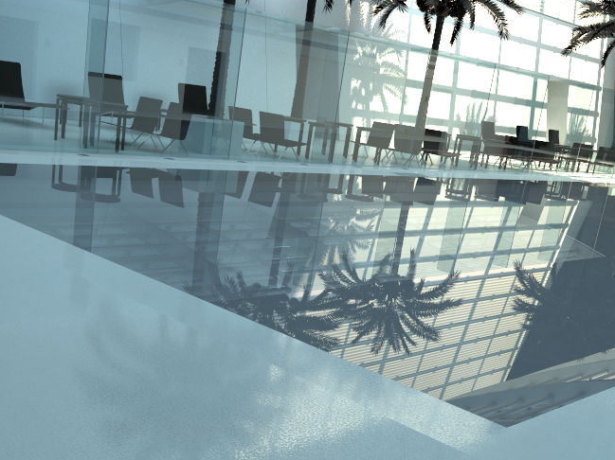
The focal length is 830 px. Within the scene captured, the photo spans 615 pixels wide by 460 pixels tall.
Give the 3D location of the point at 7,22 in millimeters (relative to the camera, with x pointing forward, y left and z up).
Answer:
(11852, 4229, 2903)

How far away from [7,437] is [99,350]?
116 cm

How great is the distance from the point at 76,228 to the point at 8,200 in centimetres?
136

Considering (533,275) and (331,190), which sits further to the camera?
(331,190)

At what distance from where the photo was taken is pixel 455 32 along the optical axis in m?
28.3

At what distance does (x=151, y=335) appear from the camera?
4639mm

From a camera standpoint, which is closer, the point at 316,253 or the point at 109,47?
the point at 316,253

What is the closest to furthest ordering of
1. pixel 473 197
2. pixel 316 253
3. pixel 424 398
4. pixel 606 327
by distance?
1. pixel 424 398
2. pixel 606 327
3. pixel 316 253
4. pixel 473 197

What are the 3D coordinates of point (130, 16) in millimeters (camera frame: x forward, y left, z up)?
(13321, 2787, 3317)

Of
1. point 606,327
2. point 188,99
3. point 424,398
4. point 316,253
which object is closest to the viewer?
point 424,398

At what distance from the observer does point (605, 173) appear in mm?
27617

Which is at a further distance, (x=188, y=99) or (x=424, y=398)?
(x=188, y=99)

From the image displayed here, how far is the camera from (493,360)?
533cm

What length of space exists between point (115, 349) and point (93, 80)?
9.50m

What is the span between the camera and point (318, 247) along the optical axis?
27.4 feet

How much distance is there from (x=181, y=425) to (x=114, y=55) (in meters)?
10.7

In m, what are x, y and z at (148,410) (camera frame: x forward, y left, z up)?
(3.59, 0.71, -0.80)

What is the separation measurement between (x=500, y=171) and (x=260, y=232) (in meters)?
15.2

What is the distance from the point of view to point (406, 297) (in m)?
6.72

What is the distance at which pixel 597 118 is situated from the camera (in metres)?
26.2

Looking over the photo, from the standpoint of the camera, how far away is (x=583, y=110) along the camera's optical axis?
25.4m

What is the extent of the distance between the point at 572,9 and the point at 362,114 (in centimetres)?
2435

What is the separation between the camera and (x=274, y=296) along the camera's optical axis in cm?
612
